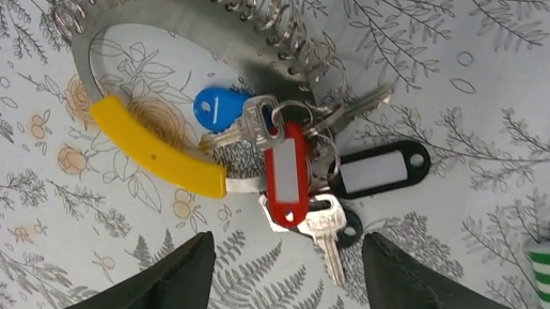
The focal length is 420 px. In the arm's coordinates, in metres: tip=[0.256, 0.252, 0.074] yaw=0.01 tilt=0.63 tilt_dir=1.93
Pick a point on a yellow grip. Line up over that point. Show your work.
Yellow grip: at (203, 178)
Going straight down, the gripper lands at: (320, 194)
Offset right in the image ≈ -0.058 m
Offset up in the image ≈ 0.008 m
Image right, in the arm's axes = (cos(yaw), sin(yaw)) = (cos(0.01), sin(0.01)) = (1.000, 0.010)
Image up, in the arm's axes = (-sin(yaw), cos(yaw)) = (-0.010, 1.000)
Move = offset right × image right + offset up × image up = -0.058 × (1.000, 0.010) + 0.008 × (-0.010, 1.000) = (-0.058, 0.007) m
New position = tip + move = (0.256, 0.252) + (-0.058, 0.007) = (0.198, 0.259) m
Length of the move = √((-0.058)² + 0.007²) = 0.058 m
Already lined up (within 0.02 m)? 0.058 ≥ 0.02, so no
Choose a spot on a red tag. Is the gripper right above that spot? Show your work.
Red tag: at (285, 159)
Going straight down, the gripper lands at: (320, 194)
Offset right in the image ≈ -0.015 m
Offset up in the image ≈ 0.018 m
Image right, in the arm's axes = (cos(yaw), sin(yaw)) = (cos(0.01), sin(0.01)) = (1.000, 0.010)
Image up, in the arm's axes = (-sin(yaw), cos(yaw)) = (-0.010, 1.000)
Move = offset right × image right + offset up × image up = -0.015 × (1.000, 0.010) + 0.018 × (-0.010, 1.000) = (-0.015, 0.018) m
New position = tip + move = (0.256, 0.252) + (-0.015, 0.018) = (0.241, 0.270) m
Length of the move = √((-0.015)² + 0.018²) = 0.023 m
Lined up (within 0.02 m)? 0.023 ≥ 0.02, so no
